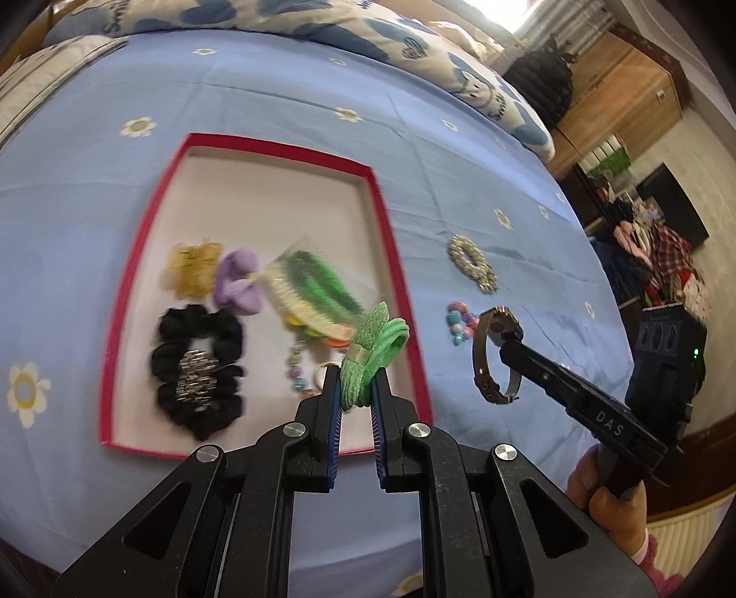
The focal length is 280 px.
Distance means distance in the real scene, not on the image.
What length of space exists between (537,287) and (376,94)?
500 millimetres

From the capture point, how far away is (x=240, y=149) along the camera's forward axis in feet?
0.82

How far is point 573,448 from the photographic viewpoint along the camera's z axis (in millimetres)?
287

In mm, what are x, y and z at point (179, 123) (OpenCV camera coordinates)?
(-222, -213, 237)

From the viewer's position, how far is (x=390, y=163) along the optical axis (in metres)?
0.38

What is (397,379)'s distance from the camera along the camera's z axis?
0.715 feet

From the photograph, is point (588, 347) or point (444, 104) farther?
point (444, 104)

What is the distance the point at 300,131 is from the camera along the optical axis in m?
0.32

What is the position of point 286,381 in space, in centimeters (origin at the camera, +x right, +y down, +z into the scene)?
(-5.4, 5.5, 18.0)

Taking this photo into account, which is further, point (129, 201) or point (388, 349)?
point (129, 201)

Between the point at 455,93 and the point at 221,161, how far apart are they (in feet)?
2.77

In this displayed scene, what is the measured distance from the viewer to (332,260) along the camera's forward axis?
0.818 ft

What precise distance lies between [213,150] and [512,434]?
433 millimetres

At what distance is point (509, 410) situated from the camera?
26.4 centimetres

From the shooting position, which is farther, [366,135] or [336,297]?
[366,135]

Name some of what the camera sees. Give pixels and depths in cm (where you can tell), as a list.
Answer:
- purple bow (239, 281): 18.4 cm
- green comb (317, 290): 21.4 cm
- red-rimmed tray (397, 258): 24.9 cm
- watch (484, 369): 15.7 cm
- black scrunchie (197, 369): 14.0 cm
- green hair tie (374, 349)

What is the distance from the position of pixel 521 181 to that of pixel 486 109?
35.9 centimetres

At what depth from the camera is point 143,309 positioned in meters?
0.15
